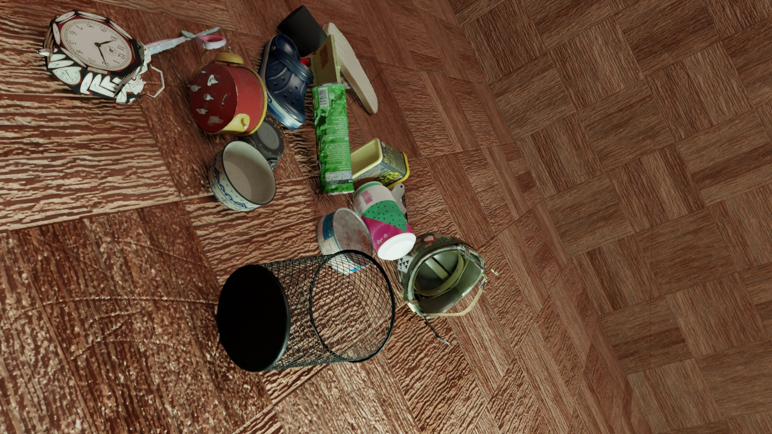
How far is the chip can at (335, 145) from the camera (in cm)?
112.6
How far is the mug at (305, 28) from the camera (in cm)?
130.3
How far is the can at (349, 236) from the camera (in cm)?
111.3
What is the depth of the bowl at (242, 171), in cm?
90.2
